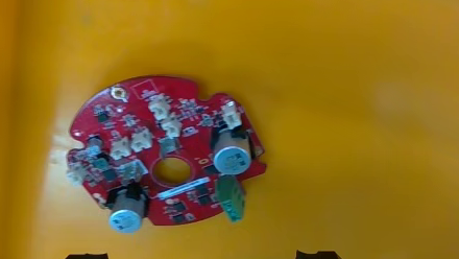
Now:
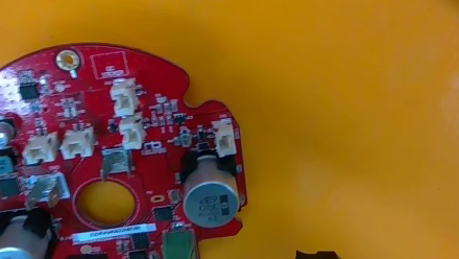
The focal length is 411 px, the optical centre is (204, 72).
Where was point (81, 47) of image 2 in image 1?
[124, 83]
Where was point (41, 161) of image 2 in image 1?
[123, 156]
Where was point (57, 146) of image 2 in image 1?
[129, 145]
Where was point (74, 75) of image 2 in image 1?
[125, 100]
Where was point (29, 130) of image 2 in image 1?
[110, 138]
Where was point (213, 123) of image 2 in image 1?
[222, 107]
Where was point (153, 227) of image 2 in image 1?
[207, 179]
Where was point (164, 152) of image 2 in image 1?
[197, 132]
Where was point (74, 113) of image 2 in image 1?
[133, 122]
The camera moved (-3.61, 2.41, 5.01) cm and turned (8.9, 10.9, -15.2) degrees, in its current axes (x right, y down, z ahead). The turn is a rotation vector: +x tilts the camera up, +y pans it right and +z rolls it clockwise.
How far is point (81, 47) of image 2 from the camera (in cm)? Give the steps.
In image 1: (124, 83)
Lens distortion: small
Without the rotation = (124, 83) rotated by (-8.9, -10.9, 15.2) degrees = (29, 116)
Disparity in y = 116 - 47 = 69 px
Pixels from centre = 116 - 72 = 44 px
Depth = (focal length * move down - pixels from centre * move ahead) / disparity = (411 * 2.41 - 44 * 5.01) / 69 = (990.51 - 220.44) / 69 = 770.07 / 69 = 11.2 cm
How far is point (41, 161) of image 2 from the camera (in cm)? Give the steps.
In image 1: (123, 156)
Lens distortion: small
Without the rotation = (123, 156) rotated by (-8.9, -10.9, 15.2) degrees = (2, 194)
Disparity in x = 2 - 41 = -39 px
Pixels from centre = 2 - 204 = -202 px
Depth = (focal length * move right - pixels from centre * move ahead) / disparity = (411 * (-3.61) - (-202) * 5.01) / (-39) = (-1483.71 - (-1012.02)) / (-39) = -471.69 / (-39) = 12.1 cm
